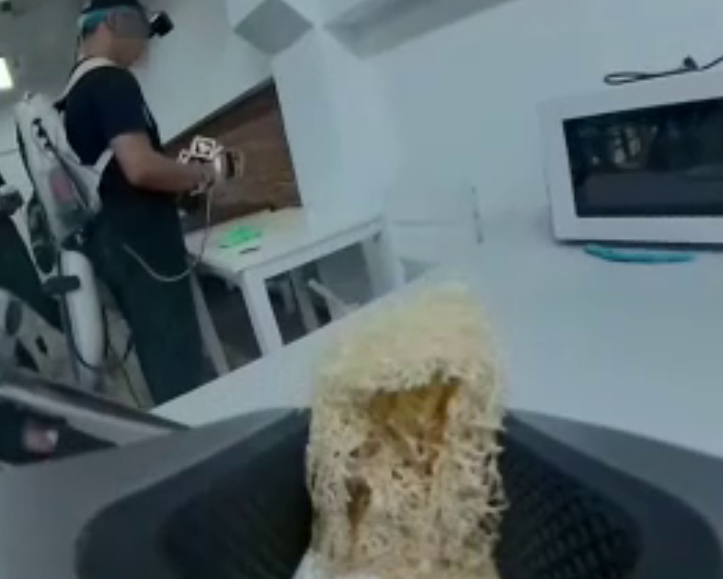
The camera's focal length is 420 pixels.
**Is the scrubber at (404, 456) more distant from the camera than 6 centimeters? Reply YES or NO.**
YES

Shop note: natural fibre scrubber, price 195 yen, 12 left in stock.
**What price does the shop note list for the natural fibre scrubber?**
The note lists it at 195 yen.

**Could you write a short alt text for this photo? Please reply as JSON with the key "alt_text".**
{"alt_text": "A pale, fibrous sponge-like object between dark gripper pads, with a person and a white table in the background"}

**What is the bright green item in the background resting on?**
a white table

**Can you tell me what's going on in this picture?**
A rough, cream-coloured fibrous object sits between dark textured gripper pads near a white counter, while a person in dark clothes wearing head-mounted gear and a backpack-like rig stands by a white table behind it.

